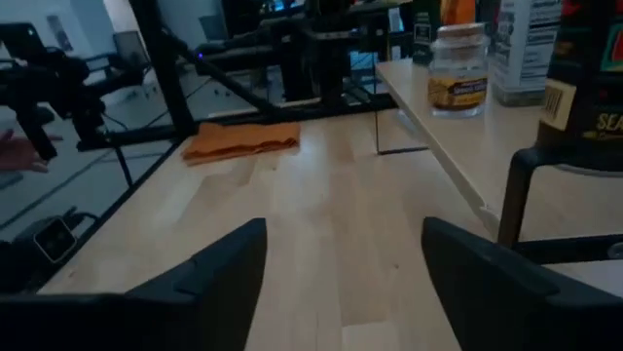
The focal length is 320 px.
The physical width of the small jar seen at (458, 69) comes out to 1.5 inches.
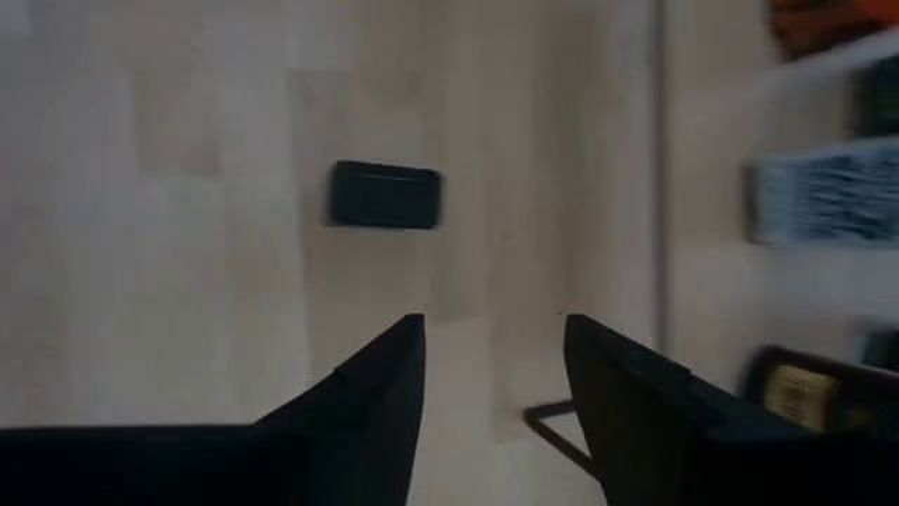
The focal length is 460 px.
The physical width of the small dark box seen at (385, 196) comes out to 1.2 inches.
